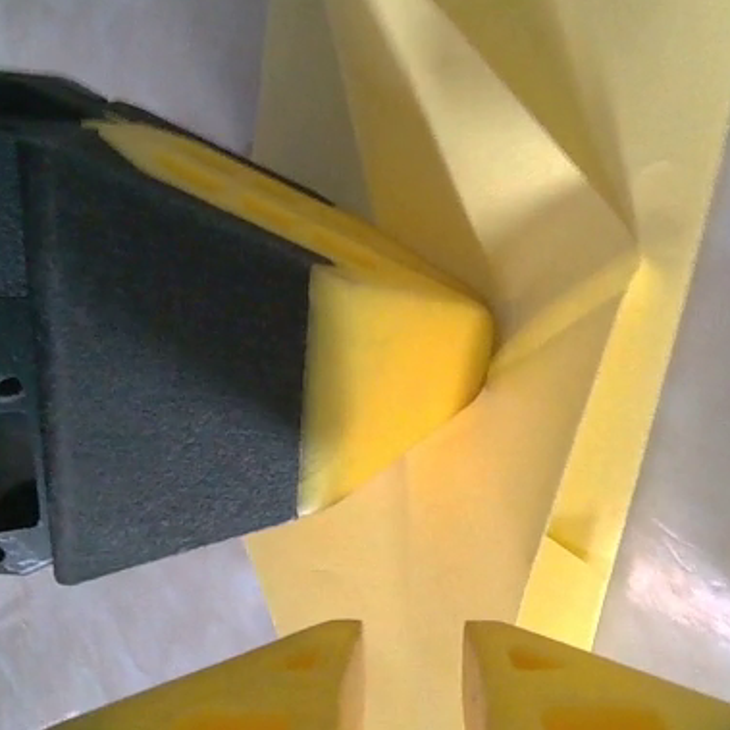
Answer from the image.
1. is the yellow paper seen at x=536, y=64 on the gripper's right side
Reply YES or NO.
YES
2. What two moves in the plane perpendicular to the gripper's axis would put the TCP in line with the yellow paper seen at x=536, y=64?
right 18 mm and up 65 mm
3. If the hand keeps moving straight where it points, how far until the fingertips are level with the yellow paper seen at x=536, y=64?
52 mm
